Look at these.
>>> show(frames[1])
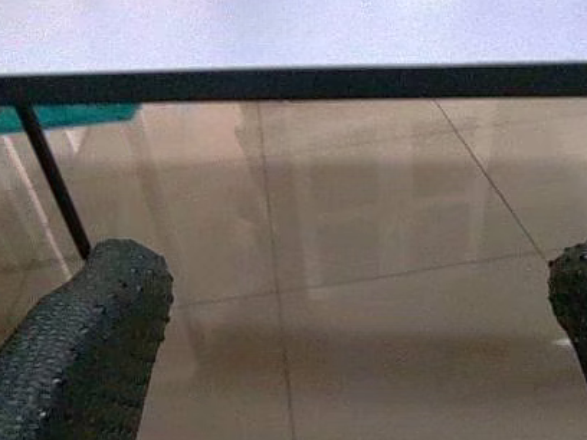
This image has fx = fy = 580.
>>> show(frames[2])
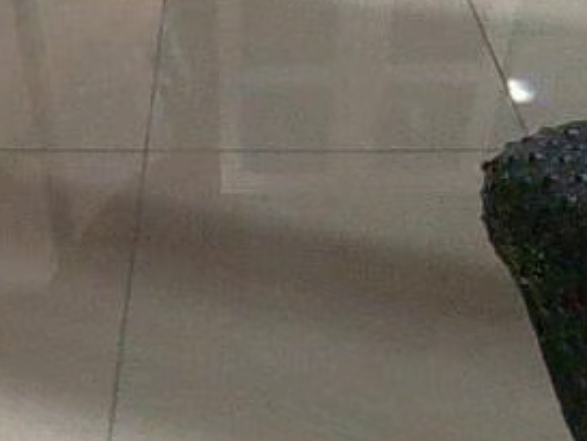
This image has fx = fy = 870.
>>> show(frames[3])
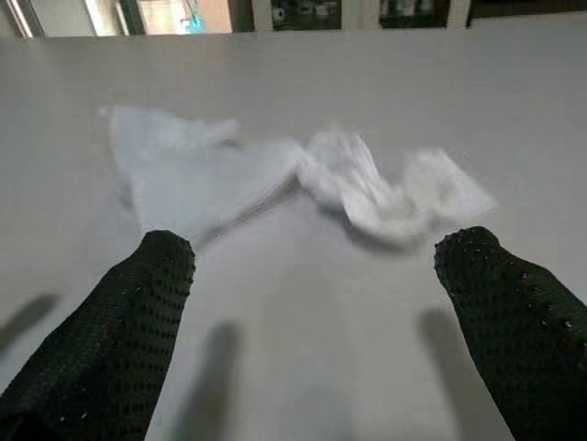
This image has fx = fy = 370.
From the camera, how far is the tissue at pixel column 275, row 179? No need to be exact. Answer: 0.18 m
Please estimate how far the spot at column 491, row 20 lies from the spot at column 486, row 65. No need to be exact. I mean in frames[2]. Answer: 0.13 m
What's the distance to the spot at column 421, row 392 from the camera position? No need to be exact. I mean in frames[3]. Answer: 0.11 m
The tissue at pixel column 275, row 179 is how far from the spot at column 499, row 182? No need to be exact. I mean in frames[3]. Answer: 0.11 m
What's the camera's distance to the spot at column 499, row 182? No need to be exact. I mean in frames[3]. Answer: 0.18 m
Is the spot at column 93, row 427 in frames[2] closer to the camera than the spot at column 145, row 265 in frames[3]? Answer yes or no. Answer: no
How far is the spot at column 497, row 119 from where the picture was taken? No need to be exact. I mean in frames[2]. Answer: 1.23 m
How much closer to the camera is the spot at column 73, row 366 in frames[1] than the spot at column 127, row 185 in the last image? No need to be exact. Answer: 0.15 m
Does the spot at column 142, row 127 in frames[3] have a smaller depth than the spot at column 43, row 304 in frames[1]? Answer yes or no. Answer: no
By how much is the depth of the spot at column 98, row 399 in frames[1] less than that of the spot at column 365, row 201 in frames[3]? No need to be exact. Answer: 0.09 m
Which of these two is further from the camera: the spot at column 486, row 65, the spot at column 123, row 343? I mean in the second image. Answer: the spot at column 486, row 65
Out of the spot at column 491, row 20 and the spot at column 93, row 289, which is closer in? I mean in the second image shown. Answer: the spot at column 93, row 289
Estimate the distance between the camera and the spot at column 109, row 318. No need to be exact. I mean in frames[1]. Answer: 0.07 m
